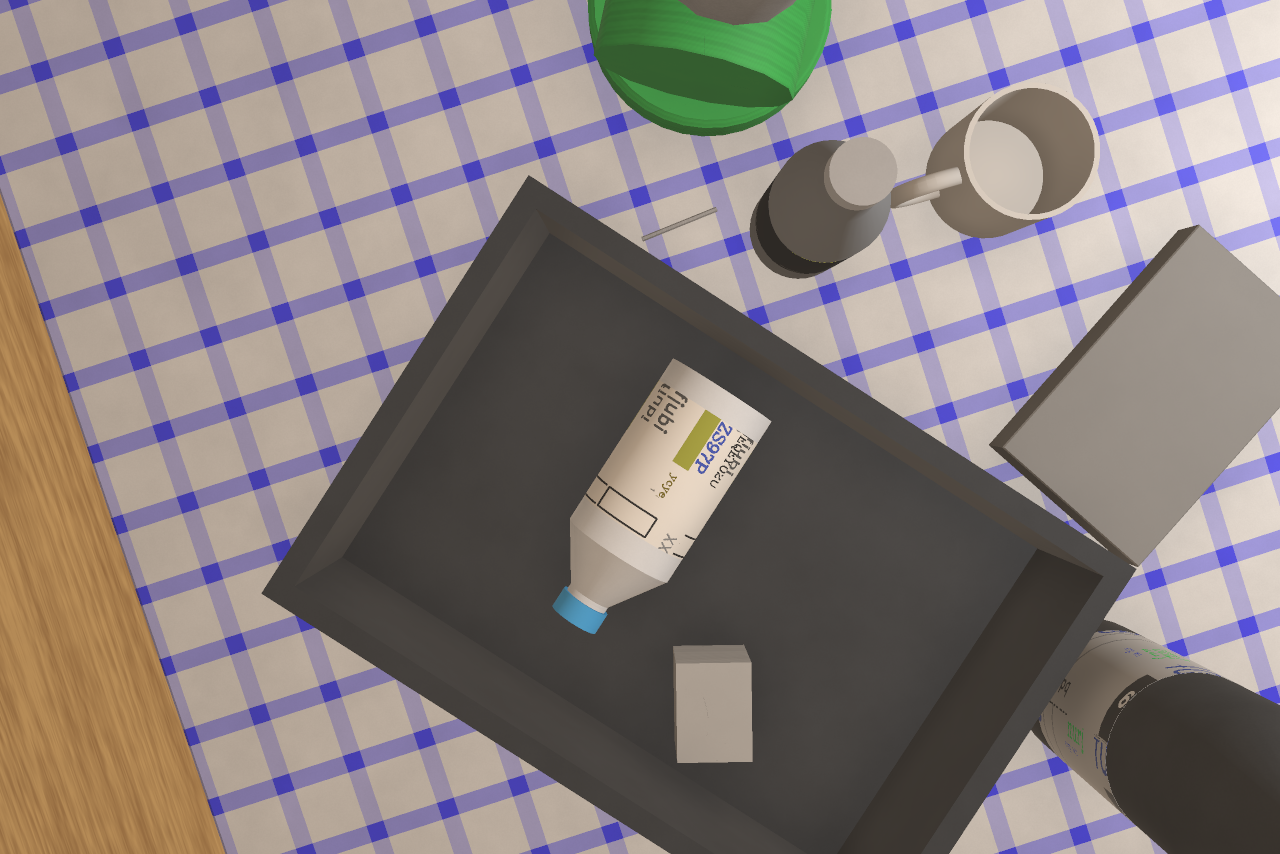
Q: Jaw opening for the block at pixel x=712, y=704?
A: The width of the block at pixel x=712, y=704 is 1.7 inches.
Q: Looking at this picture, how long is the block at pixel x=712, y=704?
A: From one end to the other, the block at pixel x=712, y=704 is roughly 2.7 inches.
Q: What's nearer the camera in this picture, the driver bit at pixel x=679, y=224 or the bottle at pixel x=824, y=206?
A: Of the driver bit at pixel x=679, y=224 and the bottle at pixel x=824, y=206, the lower depth value goes to the bottle.
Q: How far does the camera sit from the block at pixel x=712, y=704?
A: Measured from the camera, the block at pixel x=712, y=704 is 30.7 inches away.
